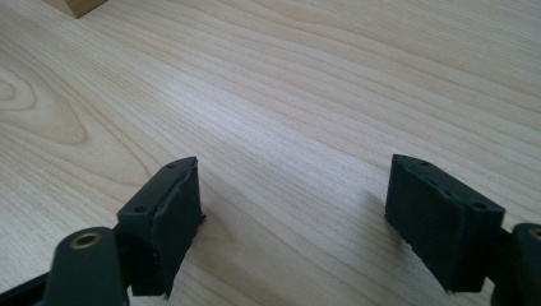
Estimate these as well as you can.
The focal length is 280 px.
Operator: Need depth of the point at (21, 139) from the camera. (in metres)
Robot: 0.120 metres.
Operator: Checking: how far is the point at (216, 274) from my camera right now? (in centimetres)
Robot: 9.3 centimetres.
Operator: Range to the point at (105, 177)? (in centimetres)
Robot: 11.1 centimetres.
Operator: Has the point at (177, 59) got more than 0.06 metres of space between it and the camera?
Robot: Yep.
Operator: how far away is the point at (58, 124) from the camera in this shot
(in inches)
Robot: 4.9 inches.
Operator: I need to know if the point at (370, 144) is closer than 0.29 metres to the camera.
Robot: Yep.
